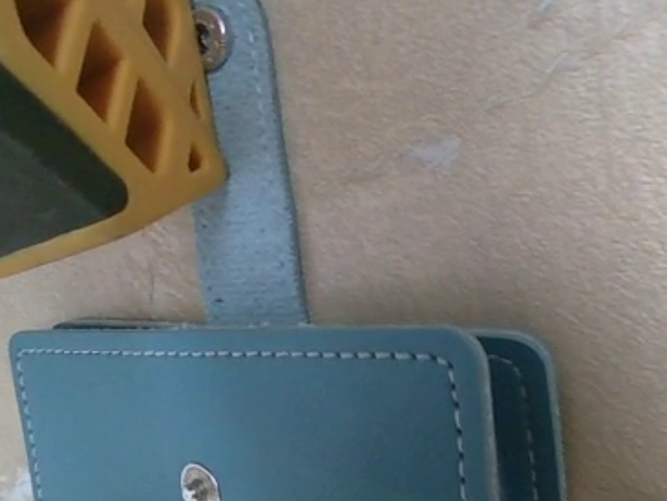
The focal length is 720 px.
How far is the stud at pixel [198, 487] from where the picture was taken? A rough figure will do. 11 cm
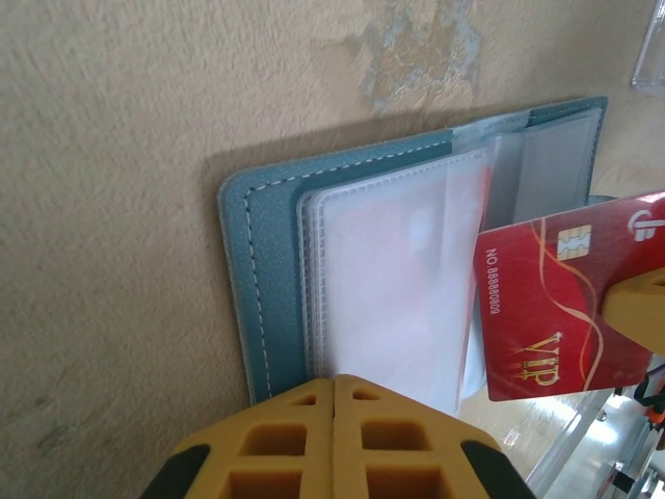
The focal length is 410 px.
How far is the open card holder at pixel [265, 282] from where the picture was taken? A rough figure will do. 8 cm
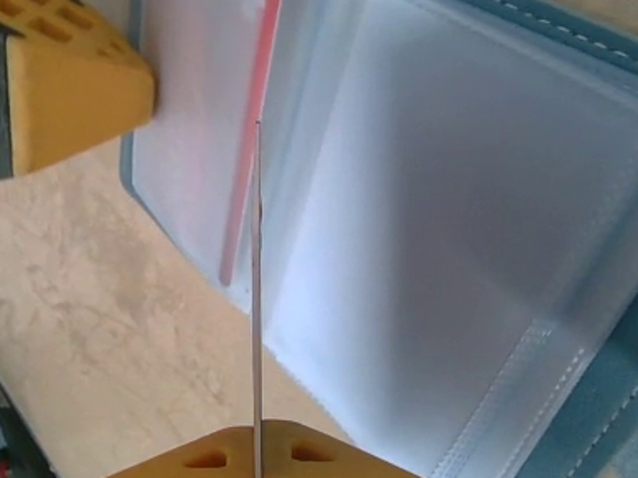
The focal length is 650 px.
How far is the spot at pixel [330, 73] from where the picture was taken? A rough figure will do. 14 cm
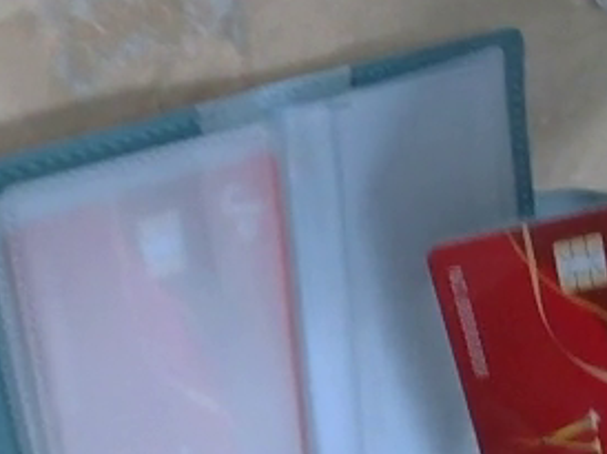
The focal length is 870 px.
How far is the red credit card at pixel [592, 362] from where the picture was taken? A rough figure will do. 18 cm
